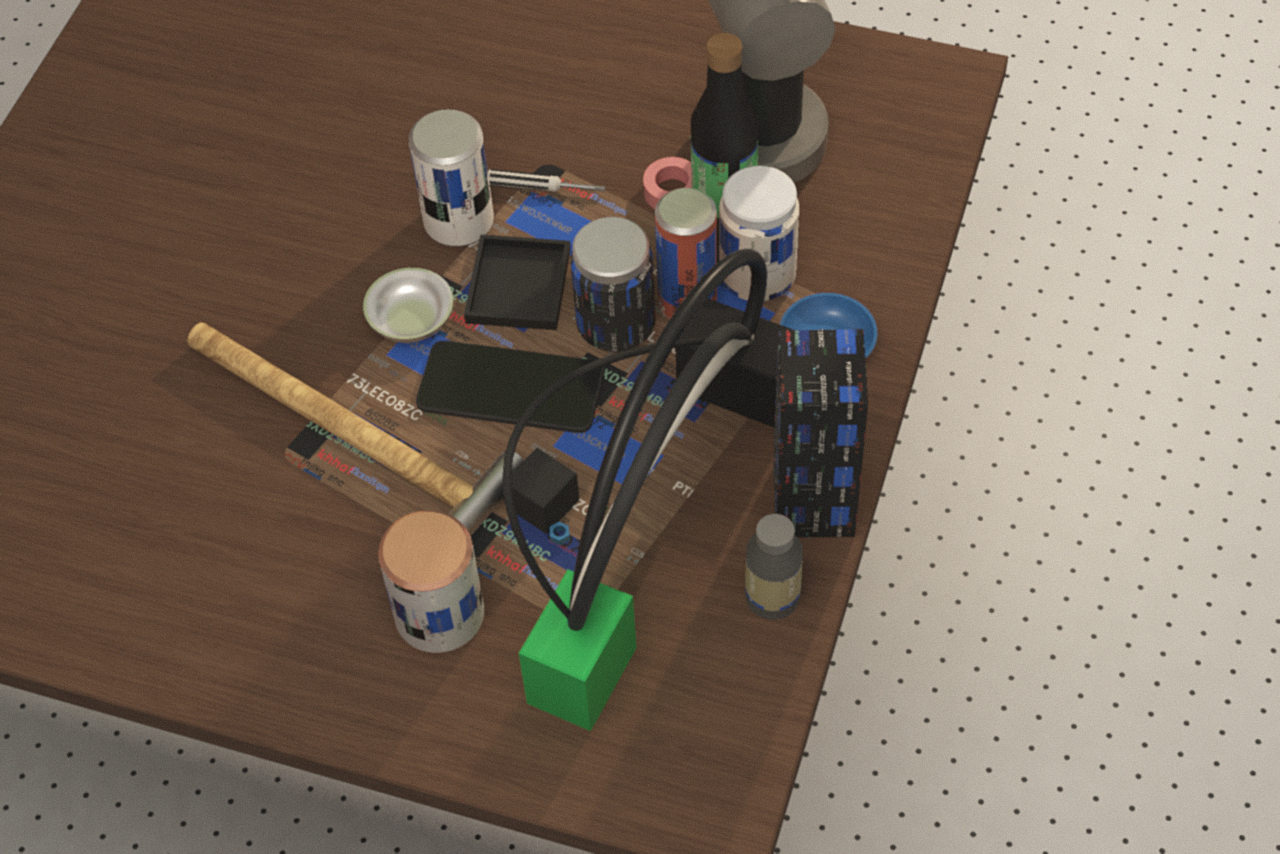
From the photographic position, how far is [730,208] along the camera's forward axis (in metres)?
1.842

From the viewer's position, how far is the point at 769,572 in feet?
5.520

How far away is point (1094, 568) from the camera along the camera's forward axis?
2.507 m

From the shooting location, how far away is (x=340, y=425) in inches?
72.36

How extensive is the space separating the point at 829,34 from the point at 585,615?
0.597m

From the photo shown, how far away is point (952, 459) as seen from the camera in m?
2.600

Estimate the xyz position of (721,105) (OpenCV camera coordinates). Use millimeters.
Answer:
(70, -278, 1830)

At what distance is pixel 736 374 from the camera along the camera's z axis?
1.809m

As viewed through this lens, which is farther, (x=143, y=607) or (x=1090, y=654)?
(x=1090, y=654)

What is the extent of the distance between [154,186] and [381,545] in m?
0.552

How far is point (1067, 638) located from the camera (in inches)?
96.70

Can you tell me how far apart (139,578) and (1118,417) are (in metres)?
1.327

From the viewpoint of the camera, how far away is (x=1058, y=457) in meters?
2.597

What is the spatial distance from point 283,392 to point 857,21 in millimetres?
1431

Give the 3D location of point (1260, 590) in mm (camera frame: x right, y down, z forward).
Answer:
(728, 192, 2484)

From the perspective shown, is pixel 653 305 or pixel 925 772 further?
pixel 925 772

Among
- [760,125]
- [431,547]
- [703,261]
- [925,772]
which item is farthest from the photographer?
[925,772]

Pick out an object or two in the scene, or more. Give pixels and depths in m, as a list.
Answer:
- can [432, 581]: 1.647 m
- hammer [359, 430]: 1.832 m
